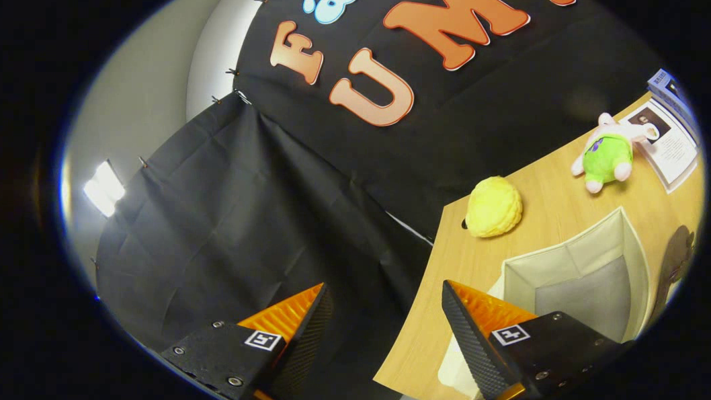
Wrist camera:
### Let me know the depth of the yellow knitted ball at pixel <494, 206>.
17.2in.

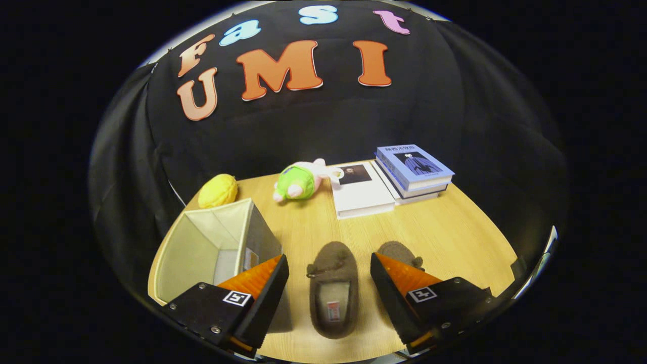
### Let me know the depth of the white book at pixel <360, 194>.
18.3in.

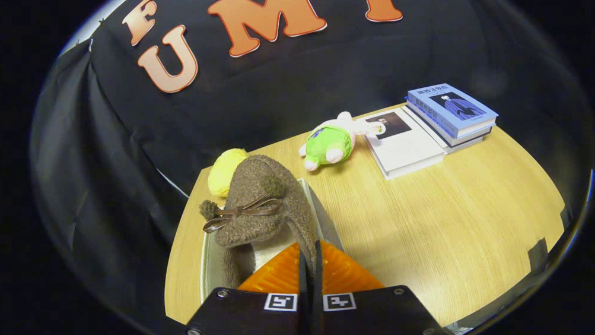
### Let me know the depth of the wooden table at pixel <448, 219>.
11.4in.

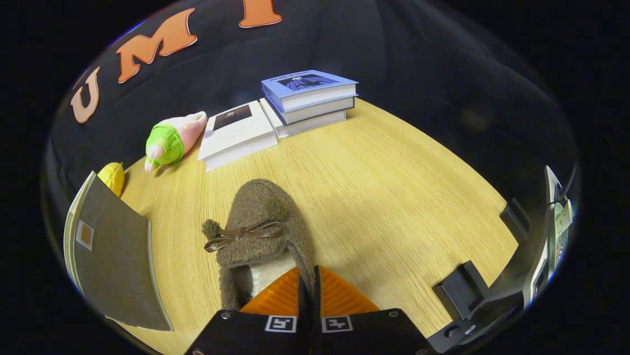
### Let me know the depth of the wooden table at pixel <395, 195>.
9.8in.

